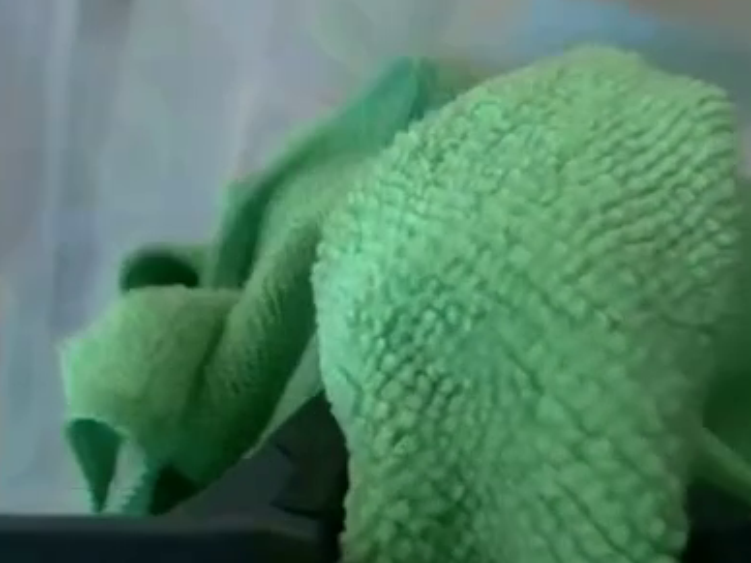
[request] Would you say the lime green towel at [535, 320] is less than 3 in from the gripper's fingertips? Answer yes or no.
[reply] Yes.
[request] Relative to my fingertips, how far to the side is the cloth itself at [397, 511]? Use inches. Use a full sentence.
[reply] The off-center distance of the cloth itself at [397, 511] from the gripper centerline is 0.3 in left.
